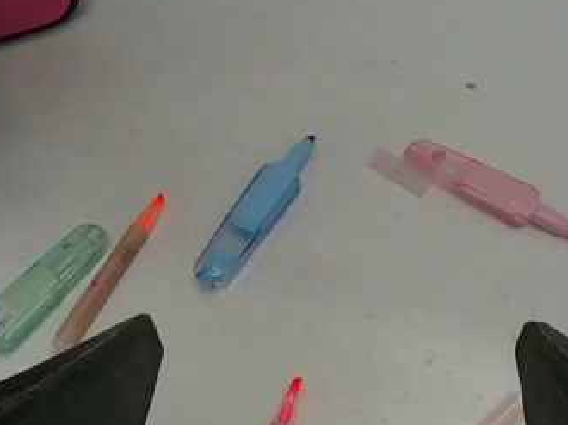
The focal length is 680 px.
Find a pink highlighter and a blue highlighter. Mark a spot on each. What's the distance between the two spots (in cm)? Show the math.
Pink highlighter: at (493, 191), depth ≈ 39.1 cm
Blue highlighter: at (250, 214), depth ≈ 38.4 cm
Gap in the image plane ≈ 14.0 cm
Depth gap = 39.1 − 38.4 = 0.7 cm
Distance = √(gap in the image plane² + depth gap²) = √(14.0² + 0.7²) = 14.0 cm
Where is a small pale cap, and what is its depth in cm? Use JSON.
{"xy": [491, 424], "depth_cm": 33.2}
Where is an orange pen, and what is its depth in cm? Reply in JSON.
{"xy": [109, 271], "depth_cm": 37.4}
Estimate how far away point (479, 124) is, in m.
0.429
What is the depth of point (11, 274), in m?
0.382
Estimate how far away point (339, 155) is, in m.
0.419
